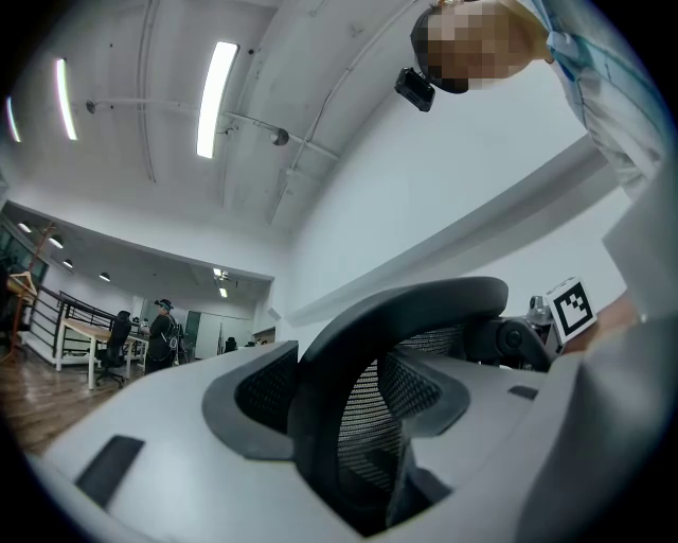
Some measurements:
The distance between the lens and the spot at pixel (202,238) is 6.8 ft.
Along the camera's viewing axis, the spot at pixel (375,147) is 3.7 ft out.
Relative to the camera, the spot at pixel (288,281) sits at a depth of 7.6 ft.
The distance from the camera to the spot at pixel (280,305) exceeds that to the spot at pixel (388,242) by 4.9 ft.
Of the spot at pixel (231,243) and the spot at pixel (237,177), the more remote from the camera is the spot at pixel (231,243).
